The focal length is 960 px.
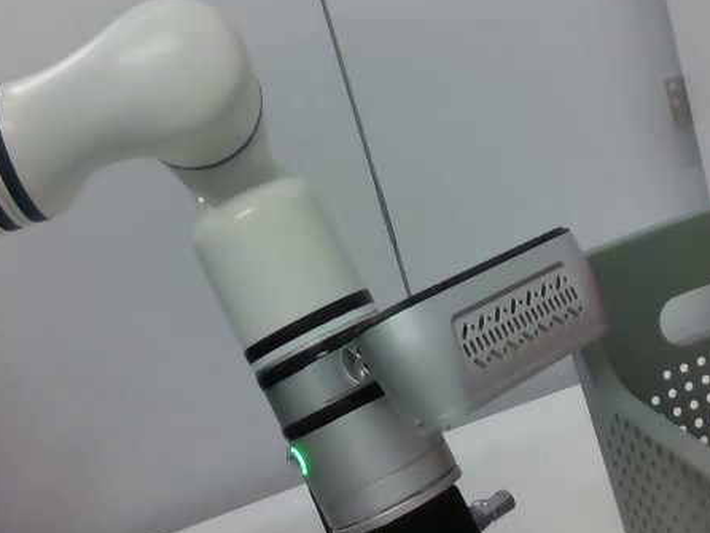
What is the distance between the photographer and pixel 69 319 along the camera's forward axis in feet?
2.660

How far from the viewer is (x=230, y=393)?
0.839 metres

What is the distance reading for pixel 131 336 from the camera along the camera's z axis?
0.820m

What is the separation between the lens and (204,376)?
0.834 meters

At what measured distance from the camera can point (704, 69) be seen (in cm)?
79.6

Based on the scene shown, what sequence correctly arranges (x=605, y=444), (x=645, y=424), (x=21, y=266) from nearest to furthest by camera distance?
1. (x=645, y=424)
2. (x=605, y=444)
3. (x=21, y=266)

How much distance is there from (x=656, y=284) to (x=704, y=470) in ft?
0.602

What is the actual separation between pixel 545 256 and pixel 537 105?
473mm

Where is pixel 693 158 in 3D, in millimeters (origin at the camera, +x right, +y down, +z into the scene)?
(296, -95, 855)

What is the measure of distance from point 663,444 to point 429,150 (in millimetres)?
507

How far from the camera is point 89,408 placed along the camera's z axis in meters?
0.826

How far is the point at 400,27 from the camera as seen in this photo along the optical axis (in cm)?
81.0

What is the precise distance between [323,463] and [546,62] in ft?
1.747

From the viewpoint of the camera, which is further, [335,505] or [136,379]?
[136,379]

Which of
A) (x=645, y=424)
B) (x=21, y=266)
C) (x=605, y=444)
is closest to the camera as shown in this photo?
(x=645, y=424)

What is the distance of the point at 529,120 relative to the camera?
839mm

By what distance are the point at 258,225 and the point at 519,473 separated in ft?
1.235

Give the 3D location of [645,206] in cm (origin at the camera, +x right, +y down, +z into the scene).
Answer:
(25.7, -5.4, 86.3)

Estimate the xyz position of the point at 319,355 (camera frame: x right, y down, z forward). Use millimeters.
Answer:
(-15, 37, 396)

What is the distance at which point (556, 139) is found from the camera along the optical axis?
84.5cm

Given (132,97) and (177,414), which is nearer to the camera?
(132,97)

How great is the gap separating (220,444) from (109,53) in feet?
1.697

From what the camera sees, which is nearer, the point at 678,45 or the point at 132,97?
the point at 132,97
